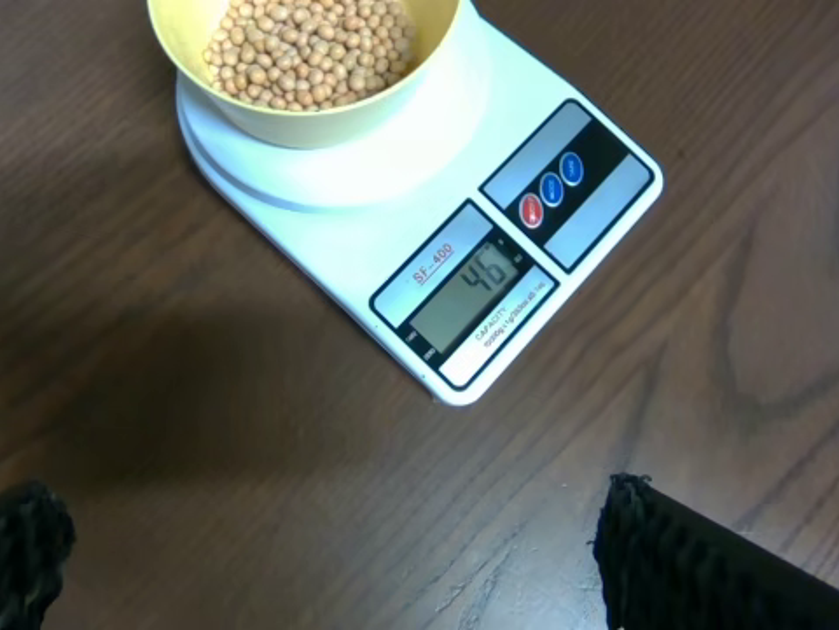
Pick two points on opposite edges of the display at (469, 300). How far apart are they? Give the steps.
True size ~ 1.9 cm
Opposite edges: (449, 280), (481, 312)
Apparent size = sqrt((481 - 449)**2 + (312 - 280)**2) = 45 px
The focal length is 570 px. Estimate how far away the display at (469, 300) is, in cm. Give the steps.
Distance = focal length * true size / apparent size = 570 * 1.9 / 45 = 24.1 cm
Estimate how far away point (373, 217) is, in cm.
25.0
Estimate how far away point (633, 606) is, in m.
0.089
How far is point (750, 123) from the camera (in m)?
0.289
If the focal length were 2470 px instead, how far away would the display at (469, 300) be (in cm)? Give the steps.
Distance = focal length * true size / apparent size = 2470 * 1.9 / 45 = 104.3 cm
